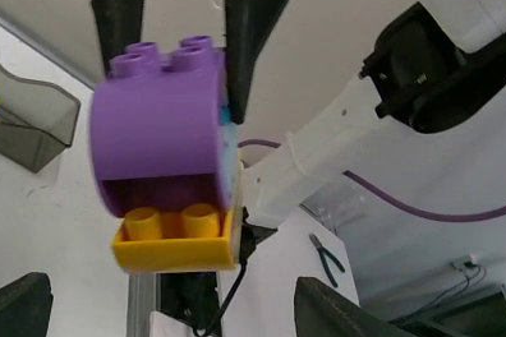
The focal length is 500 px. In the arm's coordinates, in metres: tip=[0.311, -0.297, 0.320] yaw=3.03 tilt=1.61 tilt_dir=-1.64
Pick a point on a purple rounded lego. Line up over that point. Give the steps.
Purple rounded lego: pixel (159, 130)
Where the gripper would land: (169, 287)
Gap right in the image ≈ -0.035 m
Gap up in the image ≈ 0.009 m
Image right, in the arm's axes = (cos(yaw), sin(yaw)) = (cos(3.03), sin(3.03)) = (-0.994, 0.111)
Image up, in the arm's axes = (-sin(yaw), cos(yaw)) = (-0.111, -0.994)
Move = gap right × image right + gap up × image up = -0.035 × (-0.994, 0.111) + 0.009 × (-0.111, -0.994) = (0.034, -0.013) m
Goal = tip + move = (0.311, -0.297) + (0.034, -0.013) = (0.345, -0.310) m
Length of the move = √(0.034² + (-0.013)²) = 0.036 m
Lined up before the move (within 0.02 m)? 0.036 ≥ 0.02, so no
